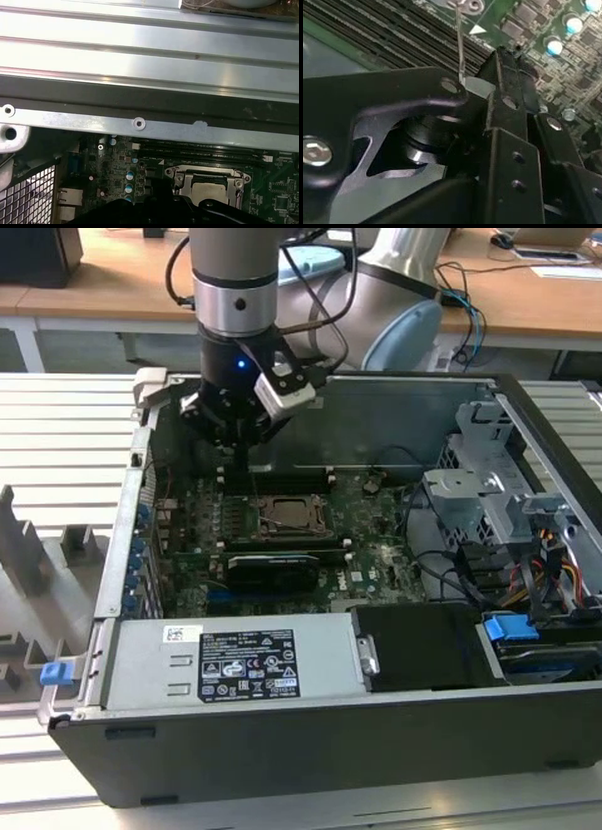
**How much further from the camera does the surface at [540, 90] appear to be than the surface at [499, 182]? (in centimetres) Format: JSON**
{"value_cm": 14}

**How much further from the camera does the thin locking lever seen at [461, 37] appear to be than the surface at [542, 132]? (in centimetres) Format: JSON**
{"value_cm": 9}

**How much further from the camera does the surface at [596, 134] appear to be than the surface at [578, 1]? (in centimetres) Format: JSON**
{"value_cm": 3}

